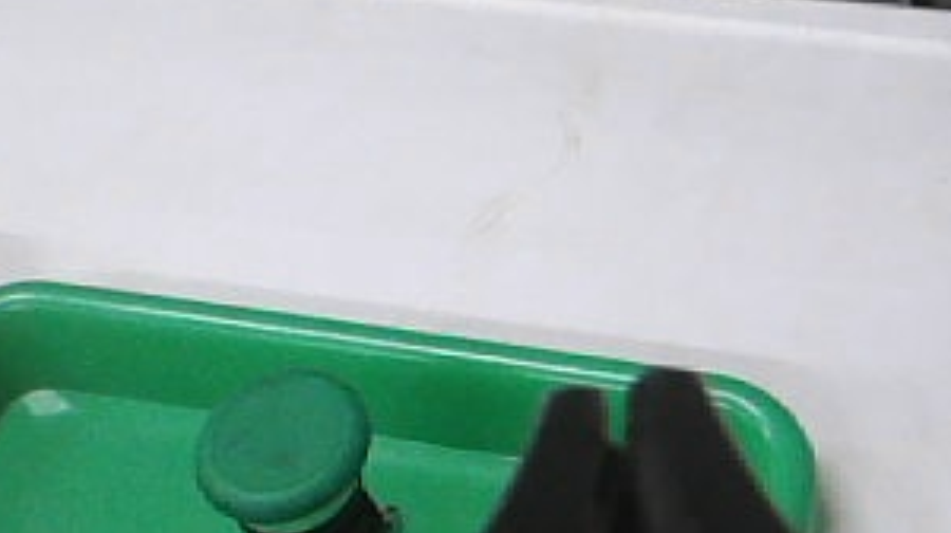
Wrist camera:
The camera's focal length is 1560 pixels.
With an aperture of 2 centimetres, is the gripper too narrow for the green button?
yes
Tell me which way the green button should move sideways to be centred in the frame.
right
